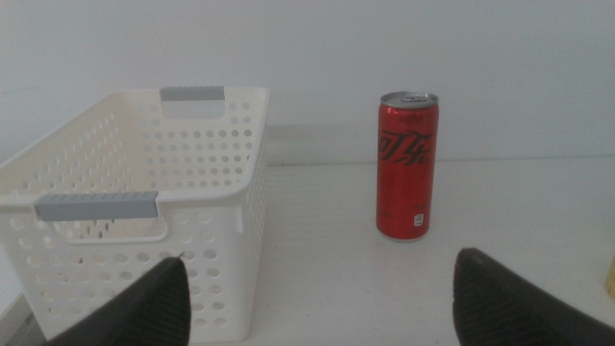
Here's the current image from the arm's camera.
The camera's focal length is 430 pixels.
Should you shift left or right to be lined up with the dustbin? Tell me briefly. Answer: left
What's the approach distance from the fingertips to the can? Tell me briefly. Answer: It's 278 mm.
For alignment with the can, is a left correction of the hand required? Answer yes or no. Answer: No
